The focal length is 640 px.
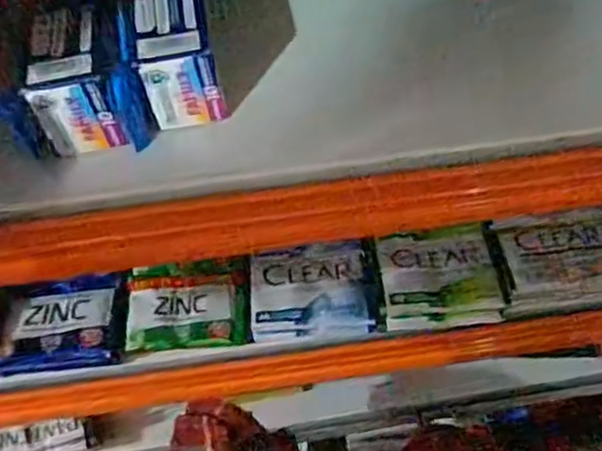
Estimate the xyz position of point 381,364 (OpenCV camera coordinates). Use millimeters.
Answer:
(68, 117, 535)

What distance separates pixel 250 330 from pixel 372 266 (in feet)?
0.339

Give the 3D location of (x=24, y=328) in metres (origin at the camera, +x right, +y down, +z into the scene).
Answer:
(-0.206, 0.077, 0.482)

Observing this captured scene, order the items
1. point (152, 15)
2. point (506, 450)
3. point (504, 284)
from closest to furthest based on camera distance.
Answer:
point (152, 15), point (504, 284), point (506, 450)

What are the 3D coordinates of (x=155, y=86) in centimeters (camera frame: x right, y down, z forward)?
(-7.1, -6.8, 31.4)

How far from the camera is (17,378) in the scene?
1.475ft

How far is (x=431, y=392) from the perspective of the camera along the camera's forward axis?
616 millimetres

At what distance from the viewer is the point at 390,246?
502 mm

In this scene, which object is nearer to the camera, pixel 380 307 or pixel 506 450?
pixel 380 307

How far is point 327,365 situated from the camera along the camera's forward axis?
52.5 cm

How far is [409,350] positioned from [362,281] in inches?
3.77

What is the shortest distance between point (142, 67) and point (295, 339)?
0.788 ft

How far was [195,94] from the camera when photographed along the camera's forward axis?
1.063ft

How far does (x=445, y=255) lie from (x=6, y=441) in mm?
418

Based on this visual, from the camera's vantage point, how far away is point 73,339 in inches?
18.78

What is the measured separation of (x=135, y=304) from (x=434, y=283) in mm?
226

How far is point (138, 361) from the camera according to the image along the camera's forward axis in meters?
0.474

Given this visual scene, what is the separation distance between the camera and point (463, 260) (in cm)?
47.8

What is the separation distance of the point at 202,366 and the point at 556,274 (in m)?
0.273

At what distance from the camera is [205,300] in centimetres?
48.8

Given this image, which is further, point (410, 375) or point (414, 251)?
point (410, 375)

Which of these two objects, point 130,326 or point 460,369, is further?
point 460,369

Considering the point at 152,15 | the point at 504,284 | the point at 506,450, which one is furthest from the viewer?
the point at 506,450
